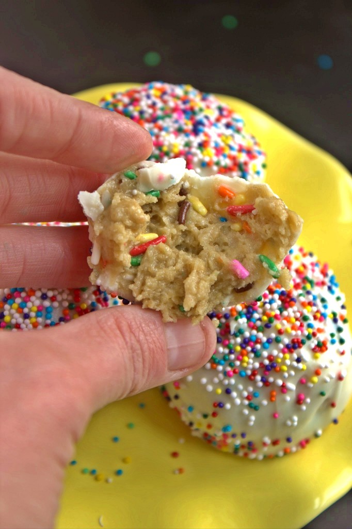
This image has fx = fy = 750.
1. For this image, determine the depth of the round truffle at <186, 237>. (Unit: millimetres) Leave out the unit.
147
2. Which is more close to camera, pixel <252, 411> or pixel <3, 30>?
pixel <252, 411>
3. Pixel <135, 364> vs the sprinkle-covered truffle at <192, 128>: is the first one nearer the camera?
yep
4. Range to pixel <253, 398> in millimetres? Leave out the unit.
178
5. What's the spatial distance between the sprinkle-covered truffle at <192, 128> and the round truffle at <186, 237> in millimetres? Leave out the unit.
64
